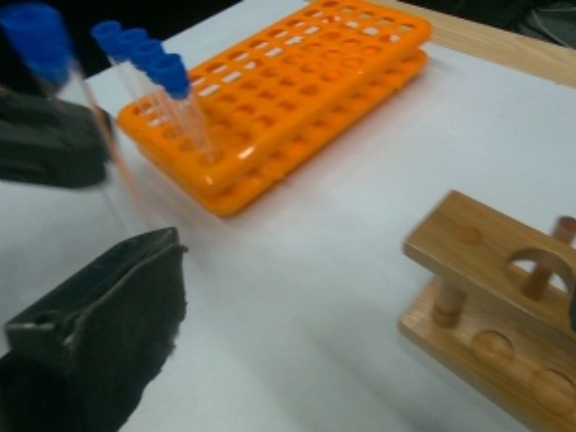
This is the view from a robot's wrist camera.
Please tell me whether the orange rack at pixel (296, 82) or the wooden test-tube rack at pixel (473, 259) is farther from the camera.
the orange rack

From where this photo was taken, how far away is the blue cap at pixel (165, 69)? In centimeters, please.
Depth: 19.9 cm.

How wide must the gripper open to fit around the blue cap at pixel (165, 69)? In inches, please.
Something like 0.6 in.

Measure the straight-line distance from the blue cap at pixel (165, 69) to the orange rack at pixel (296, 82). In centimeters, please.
I'd say 12.6 cm.

